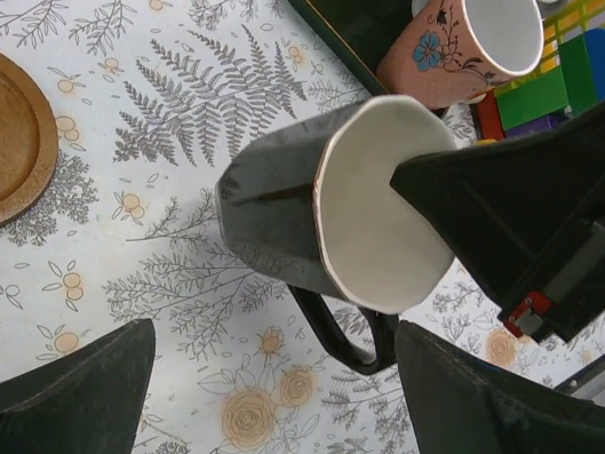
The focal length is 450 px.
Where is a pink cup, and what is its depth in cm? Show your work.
Location: (462, 48)
Edges: (387, 54), (541, 54)
Apparent span = 541 − 387 = 154 px
Real span ≈ 10.8 cm
Depth = focal length × real span / apparent span = 450 × 10.8 / 154 = 31.6 cm
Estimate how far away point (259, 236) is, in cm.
19.8
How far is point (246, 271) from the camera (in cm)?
31.6
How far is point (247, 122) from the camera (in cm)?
32.5
